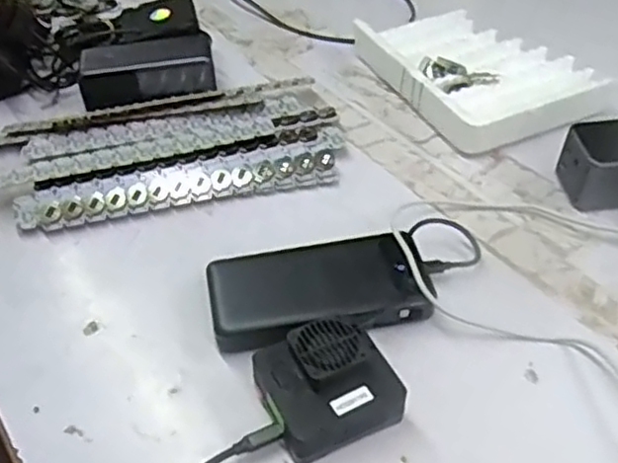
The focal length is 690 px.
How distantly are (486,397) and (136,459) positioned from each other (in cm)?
22.8

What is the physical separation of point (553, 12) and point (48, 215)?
1.905 feet

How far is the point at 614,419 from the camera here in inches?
17.19

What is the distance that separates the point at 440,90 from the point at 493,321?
0.245 metres

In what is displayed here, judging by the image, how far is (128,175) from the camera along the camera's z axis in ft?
1.920

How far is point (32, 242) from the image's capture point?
55.7cm

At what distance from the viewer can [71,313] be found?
0.504m

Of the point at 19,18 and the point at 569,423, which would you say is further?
the point at 19,18

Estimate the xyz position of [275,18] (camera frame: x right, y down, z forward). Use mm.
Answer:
(-41, -248, 817)

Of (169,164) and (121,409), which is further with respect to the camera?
(169,164)

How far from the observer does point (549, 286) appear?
513 mm

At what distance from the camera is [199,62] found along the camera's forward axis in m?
0.657

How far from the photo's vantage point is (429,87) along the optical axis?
2.115 ft

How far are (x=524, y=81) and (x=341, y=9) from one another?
25.4cm

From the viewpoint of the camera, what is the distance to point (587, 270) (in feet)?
1.727

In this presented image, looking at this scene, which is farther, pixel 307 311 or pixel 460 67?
pixel 460 67

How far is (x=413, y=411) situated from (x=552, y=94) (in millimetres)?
331

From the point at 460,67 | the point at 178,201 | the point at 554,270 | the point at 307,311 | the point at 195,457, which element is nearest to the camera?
the point at 195,457

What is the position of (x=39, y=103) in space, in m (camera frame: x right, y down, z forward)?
(-0.285, -0.136, 0.711)

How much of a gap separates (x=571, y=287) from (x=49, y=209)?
414mm

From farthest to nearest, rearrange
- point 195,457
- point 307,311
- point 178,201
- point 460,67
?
point 460,67 → point 178,201 → point 307,311 → point 195,457

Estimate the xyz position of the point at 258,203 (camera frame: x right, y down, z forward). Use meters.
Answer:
(-0.044, -0.023, 0.587)

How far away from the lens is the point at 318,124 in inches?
25.19
